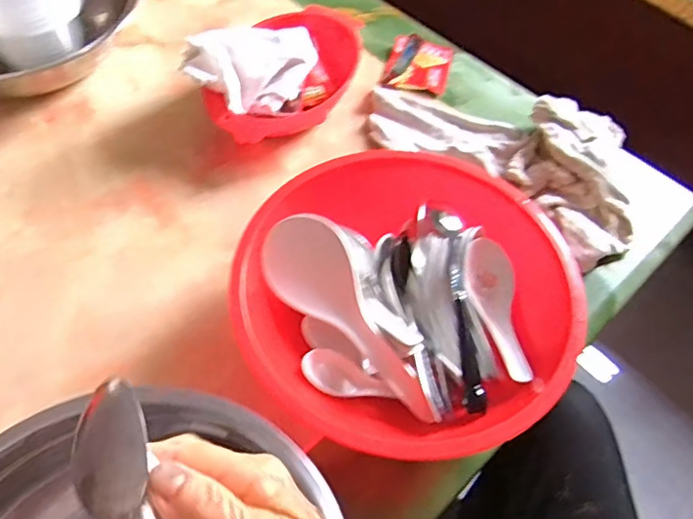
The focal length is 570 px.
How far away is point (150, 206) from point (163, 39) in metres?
0.26

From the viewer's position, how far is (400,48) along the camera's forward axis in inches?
24.88

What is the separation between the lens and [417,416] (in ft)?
1.32

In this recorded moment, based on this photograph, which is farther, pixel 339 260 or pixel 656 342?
pixel 656 342

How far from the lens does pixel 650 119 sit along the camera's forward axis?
1.03 m

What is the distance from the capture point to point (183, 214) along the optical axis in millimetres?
530

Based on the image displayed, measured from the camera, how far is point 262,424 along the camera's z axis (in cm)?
35.7

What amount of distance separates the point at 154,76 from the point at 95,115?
0.09 meters

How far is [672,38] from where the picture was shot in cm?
87.1

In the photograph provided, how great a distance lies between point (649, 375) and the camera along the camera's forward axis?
4.256 feet

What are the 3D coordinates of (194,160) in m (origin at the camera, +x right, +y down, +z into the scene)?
(-0.152, -0.099, 0.565)

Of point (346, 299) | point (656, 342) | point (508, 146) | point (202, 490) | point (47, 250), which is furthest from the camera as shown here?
point (656, 342)

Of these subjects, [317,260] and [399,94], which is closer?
[317,260]

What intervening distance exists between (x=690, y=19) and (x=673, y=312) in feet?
1.97

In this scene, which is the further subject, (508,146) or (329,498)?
(508,146)

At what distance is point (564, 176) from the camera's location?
0.53 m

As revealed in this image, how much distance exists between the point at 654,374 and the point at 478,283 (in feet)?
3.41

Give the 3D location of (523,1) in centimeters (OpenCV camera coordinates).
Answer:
(34.3, -50.0, 109.3)

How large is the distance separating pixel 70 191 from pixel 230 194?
0.498 ft

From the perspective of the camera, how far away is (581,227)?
1.672 ft

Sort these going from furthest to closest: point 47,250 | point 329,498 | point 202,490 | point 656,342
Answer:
point 656,342 → point 47,250 → point 329,498 → point 202,490

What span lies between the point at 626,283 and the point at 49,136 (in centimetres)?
57.9

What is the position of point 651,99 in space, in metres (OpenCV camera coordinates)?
(0.530, -0.277, 0.981)
